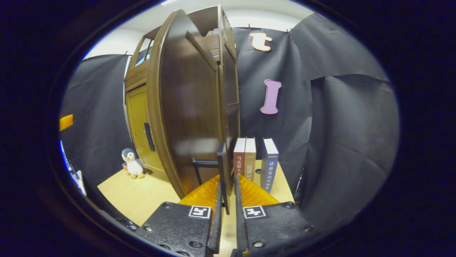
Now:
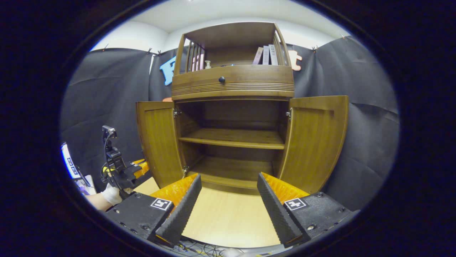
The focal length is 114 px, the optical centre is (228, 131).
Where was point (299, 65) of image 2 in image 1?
[269, 46]
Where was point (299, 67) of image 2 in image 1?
[268, 48]
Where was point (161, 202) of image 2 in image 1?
on the gripper
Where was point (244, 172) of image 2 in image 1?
hidden
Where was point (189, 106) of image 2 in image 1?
hidden
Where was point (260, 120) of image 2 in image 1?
hidden
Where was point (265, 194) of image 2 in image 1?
on the gripper
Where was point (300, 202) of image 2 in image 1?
on the gripper
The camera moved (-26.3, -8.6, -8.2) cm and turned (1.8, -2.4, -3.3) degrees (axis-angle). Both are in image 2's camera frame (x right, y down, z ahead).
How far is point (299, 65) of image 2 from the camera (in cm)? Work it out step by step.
Match in image 1: (269, 46)
Lens distortion: too large to triangulate
Estimated depth ≈ 78.6 cm
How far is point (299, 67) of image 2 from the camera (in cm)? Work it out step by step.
Match in image 1: (268, 48)
Lens distortion: too large to triangulate
Estimated depth ≈ 79.2 cm
